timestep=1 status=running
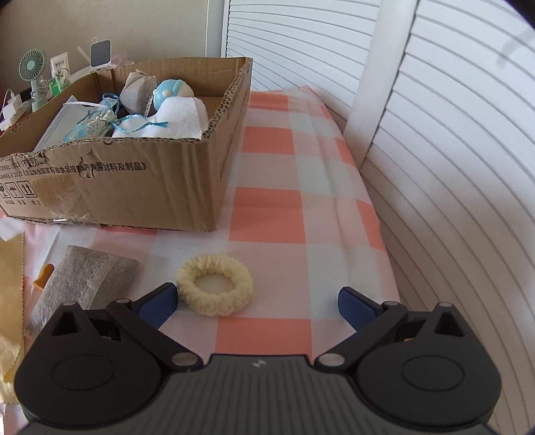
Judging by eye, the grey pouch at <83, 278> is 13.2 cm from the camera.
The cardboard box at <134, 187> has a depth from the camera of 13.8 cm.
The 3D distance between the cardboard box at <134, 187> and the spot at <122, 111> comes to 18.8 cm.
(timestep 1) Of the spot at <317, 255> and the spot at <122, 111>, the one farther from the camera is the spot at <122, 111>.
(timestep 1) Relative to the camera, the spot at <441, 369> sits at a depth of 4.7 cm.
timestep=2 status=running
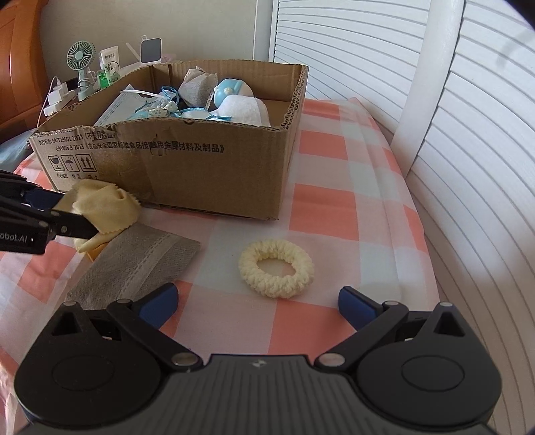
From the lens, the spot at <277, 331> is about 13.7 cm away.
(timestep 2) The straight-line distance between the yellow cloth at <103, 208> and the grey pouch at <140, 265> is 5.2 cm.
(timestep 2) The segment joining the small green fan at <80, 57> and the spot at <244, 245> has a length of 84.0 cm.
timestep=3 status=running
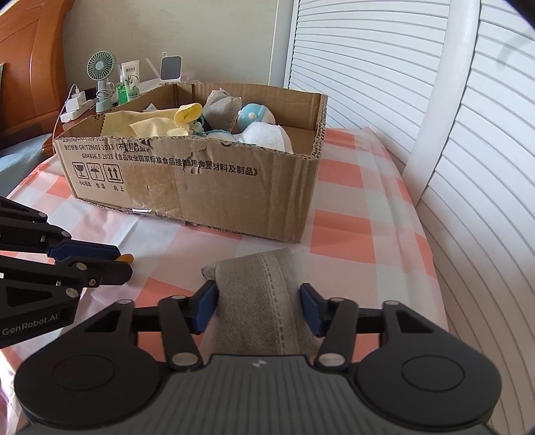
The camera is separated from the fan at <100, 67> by 54.9 cm.
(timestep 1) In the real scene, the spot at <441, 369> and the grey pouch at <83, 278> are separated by 18.7 cm, point to point.
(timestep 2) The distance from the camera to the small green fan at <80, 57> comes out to 48.2 cm.
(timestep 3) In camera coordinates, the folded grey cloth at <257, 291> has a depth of 14.9 cm.
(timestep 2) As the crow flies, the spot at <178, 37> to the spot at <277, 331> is 100.0 cm.
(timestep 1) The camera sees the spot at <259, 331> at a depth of 13.8 cm.
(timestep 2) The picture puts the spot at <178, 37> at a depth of 68.9 cm.
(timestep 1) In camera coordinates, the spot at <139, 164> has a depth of 12.5 cm.
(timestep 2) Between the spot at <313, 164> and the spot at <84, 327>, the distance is 23.6 cm.
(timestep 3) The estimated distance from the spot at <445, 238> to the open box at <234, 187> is 27.9 cm.
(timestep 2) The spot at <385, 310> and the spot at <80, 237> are 19.3 cm apart.
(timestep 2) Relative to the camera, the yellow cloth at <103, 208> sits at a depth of 15.3 cm.
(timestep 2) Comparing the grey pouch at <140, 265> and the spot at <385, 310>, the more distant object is the grey pouch at <140, 265>.
